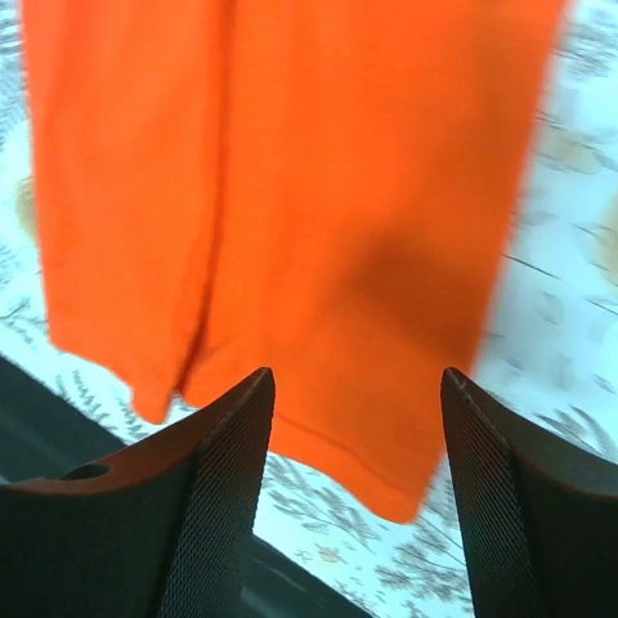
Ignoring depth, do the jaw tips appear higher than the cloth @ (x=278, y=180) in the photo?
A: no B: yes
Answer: A: no
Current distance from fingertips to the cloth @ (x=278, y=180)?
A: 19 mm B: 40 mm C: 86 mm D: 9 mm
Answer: C: 86 mm
